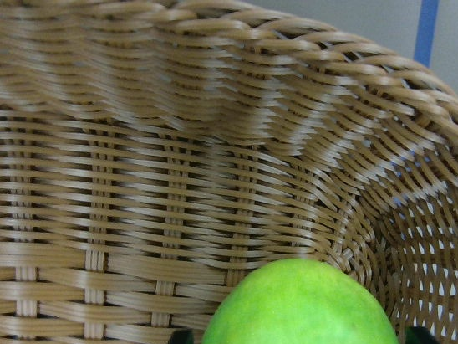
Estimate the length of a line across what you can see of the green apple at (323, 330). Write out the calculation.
Actual span ≈ 7.4 cm
Edges: (206, 330), (393, 330)
Apparent span = 393 − 206 = 187 px
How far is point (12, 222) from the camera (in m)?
0.174
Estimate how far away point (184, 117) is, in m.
0.175
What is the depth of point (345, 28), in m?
0.206
